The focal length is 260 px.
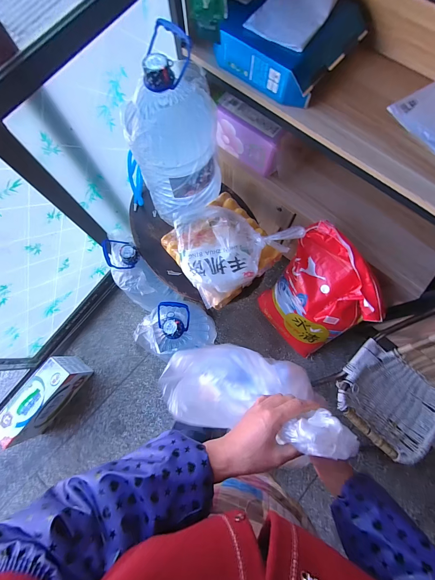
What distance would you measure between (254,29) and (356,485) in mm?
898

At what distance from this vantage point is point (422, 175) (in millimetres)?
592

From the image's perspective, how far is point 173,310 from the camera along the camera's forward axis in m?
0.911

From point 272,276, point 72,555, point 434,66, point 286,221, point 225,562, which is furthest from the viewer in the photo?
point 272,276

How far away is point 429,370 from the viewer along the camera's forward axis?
89.0 cm

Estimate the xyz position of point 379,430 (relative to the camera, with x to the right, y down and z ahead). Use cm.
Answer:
(54.6, 47.4, 88.7)

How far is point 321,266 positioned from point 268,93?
52.8cm

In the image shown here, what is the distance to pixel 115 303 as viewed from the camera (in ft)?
4.307

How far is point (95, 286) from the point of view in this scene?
1245mm

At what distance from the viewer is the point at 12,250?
2.558 ft

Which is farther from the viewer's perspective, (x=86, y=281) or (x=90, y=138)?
(x=86, y=281)

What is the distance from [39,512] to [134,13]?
3.223 feet

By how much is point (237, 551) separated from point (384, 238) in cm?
96.6

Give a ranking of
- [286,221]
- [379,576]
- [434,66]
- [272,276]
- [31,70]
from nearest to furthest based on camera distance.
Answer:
[379,576] → [31,70] → [434,66] → [286,221] → [272,276]

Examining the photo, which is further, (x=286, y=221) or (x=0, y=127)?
(x=286, y=221)

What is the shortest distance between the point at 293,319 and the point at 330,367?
0.389m

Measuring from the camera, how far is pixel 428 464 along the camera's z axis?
1121 millimetres

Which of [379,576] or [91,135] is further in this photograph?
[91,135]

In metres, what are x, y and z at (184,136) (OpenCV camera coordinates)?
(-0.082, -0.377, 0.645)

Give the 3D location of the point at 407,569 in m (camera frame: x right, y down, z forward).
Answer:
(0.201, 0.295, 0.277)

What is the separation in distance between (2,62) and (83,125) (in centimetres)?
20.4

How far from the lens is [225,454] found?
312 mm

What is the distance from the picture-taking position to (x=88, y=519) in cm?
25.6
